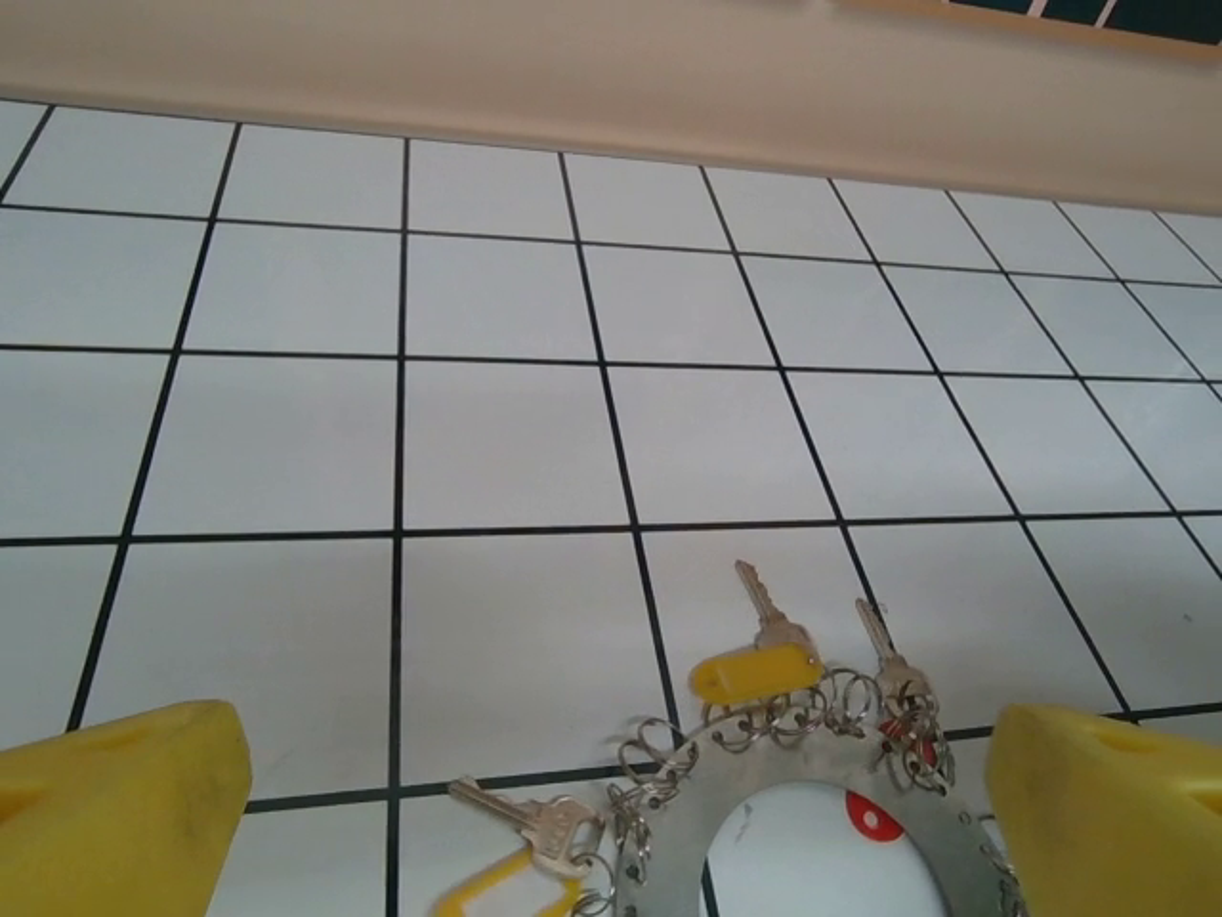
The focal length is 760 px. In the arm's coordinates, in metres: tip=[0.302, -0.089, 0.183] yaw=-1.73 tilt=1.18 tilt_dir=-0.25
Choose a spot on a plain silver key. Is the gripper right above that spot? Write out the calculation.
Plain silver key: pixel (518, 812)
Spot straight below the gripper: below the picture
Offset right in the picture ~ 0.004 m
Offset up in the picture ~ 0.039 m
Picture right, in the arm's axes = (cos(yaw), sin(yaw)) = (cos(-1.73), sin(-1.73)) = (-0.159, -0.987)
Picture up, in the arm's axes = (-sin(yaw), cos(yaw)) = (0.987, -0.159)
Move = offset right * picture right + offset up * picture up = 0.004 * (-0.159, -0.987) + 0.039 * (0.987, -0.159) = (0.038, -0.010) m
Target = tip + move = (0.302, -0.089) + (0.038, -0.010) = (0.340, -0.099) m
Length of the move = sqrt(0.038**2 + (-0.010)**2) = 0.039 m
Lined up (within 0.02 m)? 0.039 >= 0.02, so no
